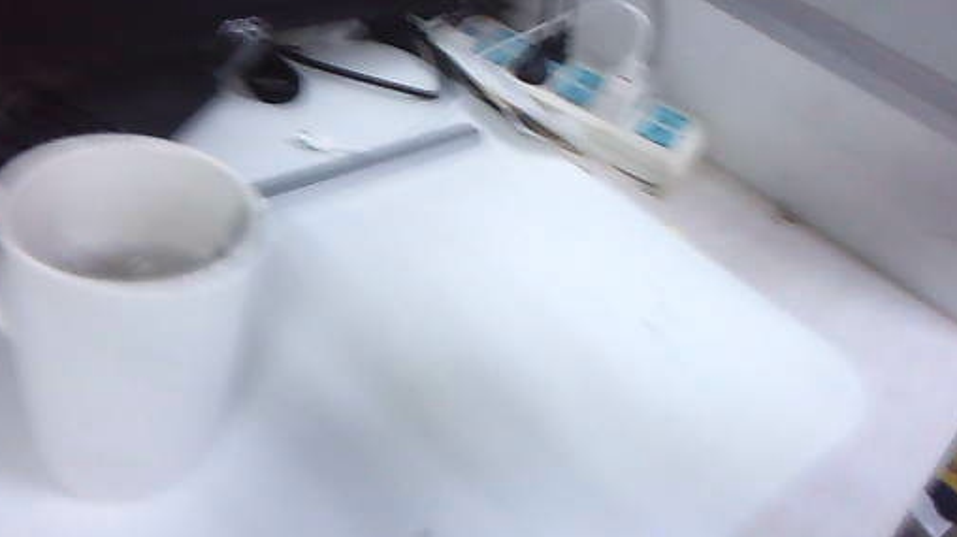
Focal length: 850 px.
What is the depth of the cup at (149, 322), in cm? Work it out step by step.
True span ~ 12.9 cm
Edges: (58, 140), (209, 442)
Apparent span = sqrt((209 - 58)**2 + (442 - 140)**2) = 338 px
Depth = focal length * true span / apparent span = 850 * 12.9 / 338 = 32.4 cm
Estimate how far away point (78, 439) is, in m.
0.308
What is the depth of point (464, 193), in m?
0.563
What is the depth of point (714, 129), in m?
0.806
